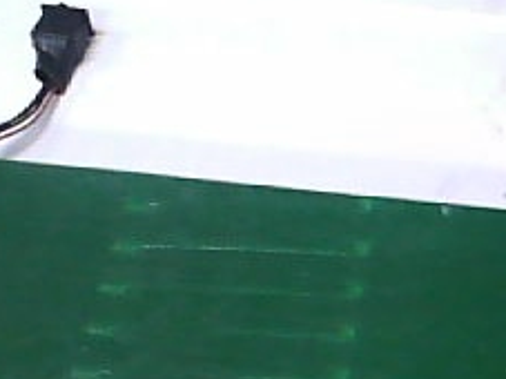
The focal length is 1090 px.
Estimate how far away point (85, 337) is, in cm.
32.3
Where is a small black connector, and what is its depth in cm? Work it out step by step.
Location: (65, 34)
Opposite edges: (40, 81), (74, 8)
Span in the image = sqrt((74 - 40)**2 + (81 - 8)**2) = 81 px
Actual span ~ 3.6 cm
Distance = focal length * actual span / span in the image = 1090 * 3.6 / 81 = 48.4 cm
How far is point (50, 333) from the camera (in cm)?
32.4
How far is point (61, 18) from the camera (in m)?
0.474
